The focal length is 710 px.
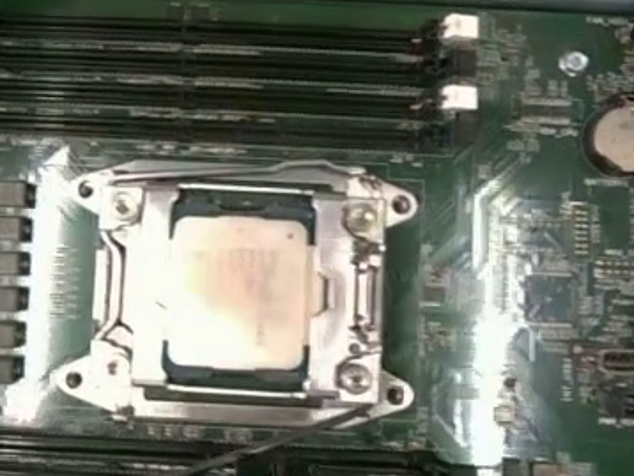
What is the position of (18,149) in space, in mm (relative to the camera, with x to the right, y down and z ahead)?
(-89, -27, 201)

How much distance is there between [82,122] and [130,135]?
15 mm

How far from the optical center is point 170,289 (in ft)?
0.650

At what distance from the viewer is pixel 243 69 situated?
0.682 ft

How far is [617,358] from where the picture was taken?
219 mm

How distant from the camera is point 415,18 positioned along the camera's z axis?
0.708ft

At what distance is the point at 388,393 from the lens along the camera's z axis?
21.2 cm

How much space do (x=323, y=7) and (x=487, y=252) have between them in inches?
3.48

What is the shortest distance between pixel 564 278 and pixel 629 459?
0.182ft

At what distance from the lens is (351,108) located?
211mm

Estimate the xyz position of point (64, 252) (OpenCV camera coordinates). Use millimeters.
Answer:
(-75, 4, 201)

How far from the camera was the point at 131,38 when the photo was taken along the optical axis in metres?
0.205

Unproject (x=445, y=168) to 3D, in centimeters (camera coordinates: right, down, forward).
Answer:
(3.8, -2.1, 21.7)

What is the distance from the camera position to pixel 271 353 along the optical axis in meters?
0.200

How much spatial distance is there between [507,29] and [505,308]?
8.5 centimetres

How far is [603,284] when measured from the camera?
0.221m

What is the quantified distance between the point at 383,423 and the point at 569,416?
0.055 metres

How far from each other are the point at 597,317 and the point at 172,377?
12.7 centimetres
